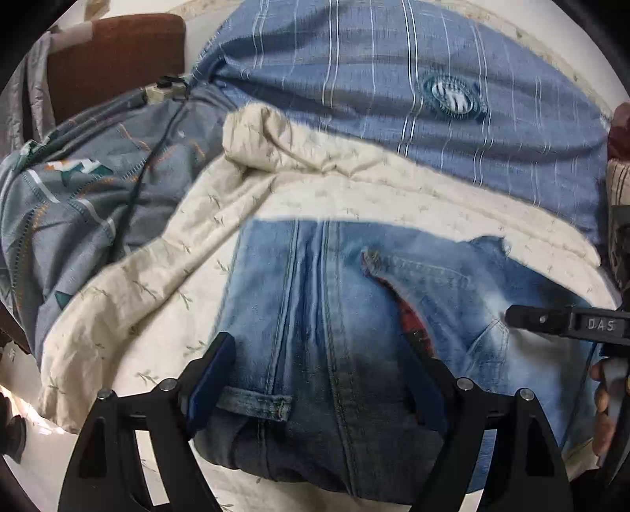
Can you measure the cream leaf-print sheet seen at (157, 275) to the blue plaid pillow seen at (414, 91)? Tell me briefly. 48.4 cm
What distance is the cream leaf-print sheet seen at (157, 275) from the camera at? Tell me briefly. Around 18.4 cm.
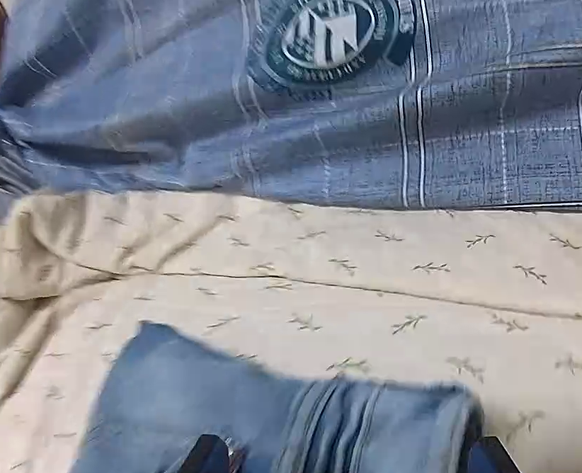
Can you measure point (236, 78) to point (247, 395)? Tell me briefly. 30.5 cm
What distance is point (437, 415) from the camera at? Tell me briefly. Around 14.8 cm.
